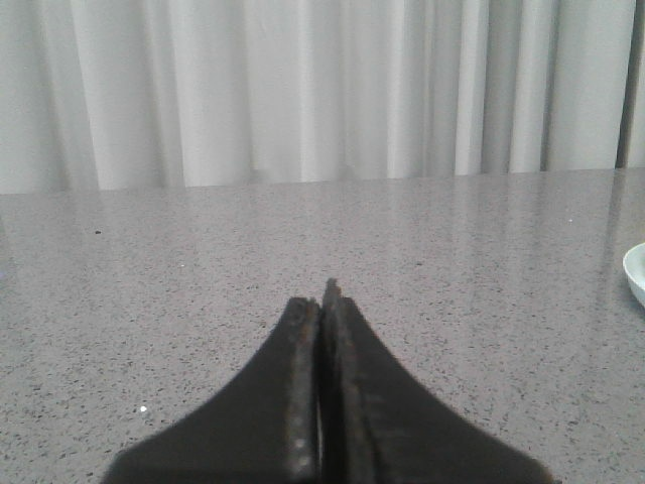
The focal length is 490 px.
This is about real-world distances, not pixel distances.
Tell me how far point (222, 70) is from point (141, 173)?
0.20m

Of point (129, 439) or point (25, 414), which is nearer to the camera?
point (129, 439)

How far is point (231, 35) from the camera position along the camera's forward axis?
27.92 inches

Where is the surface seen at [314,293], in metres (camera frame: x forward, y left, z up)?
(0.386, 0.007, -0.058)

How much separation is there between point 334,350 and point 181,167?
710 millimetres

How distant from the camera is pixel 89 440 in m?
0.24

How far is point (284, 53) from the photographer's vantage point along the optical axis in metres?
0.71

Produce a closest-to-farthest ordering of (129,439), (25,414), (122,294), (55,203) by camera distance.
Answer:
(129,439), (25,414), (122,294), (55,203)

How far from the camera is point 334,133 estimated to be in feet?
2.45

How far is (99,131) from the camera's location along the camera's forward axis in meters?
0.73

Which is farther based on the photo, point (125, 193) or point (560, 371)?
point (125, 193)

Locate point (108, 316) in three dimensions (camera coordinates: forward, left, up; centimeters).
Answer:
(36.8, 15.9, -7.1)

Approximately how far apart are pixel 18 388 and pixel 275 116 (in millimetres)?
533

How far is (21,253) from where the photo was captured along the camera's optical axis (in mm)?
506

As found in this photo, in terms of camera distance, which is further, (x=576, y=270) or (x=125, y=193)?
(x=125, y=193)

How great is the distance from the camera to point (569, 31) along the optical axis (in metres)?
0.73

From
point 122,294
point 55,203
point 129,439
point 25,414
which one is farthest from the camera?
point 55,203

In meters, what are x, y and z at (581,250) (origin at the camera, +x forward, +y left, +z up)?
(0.450, -0.233, -0.028)

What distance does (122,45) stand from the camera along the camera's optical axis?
2.321 feet

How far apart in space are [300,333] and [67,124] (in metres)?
0.78

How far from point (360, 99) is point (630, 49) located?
0.39 metres

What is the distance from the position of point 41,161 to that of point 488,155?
26.97 inches

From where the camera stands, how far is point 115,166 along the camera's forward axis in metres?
0.75
